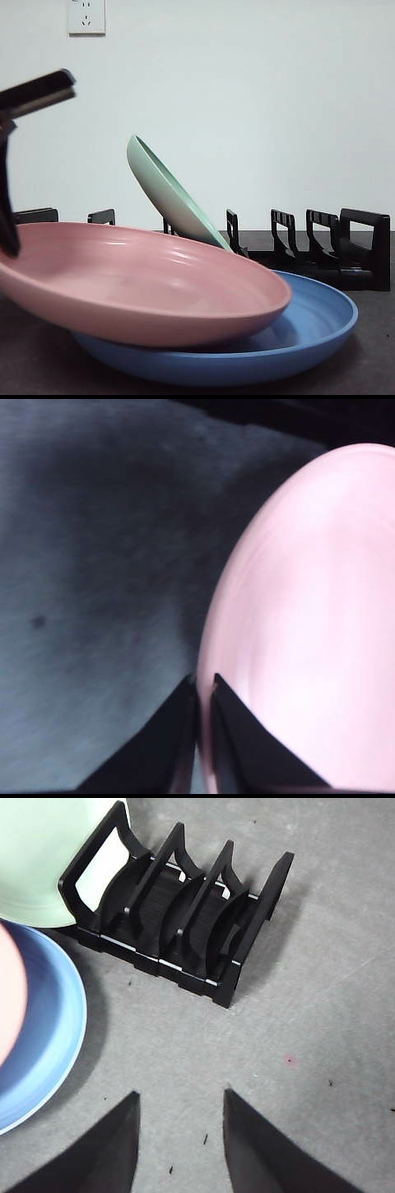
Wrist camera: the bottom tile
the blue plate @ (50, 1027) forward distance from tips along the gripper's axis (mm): 213
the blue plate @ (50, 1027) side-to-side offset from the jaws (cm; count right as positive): -11.3
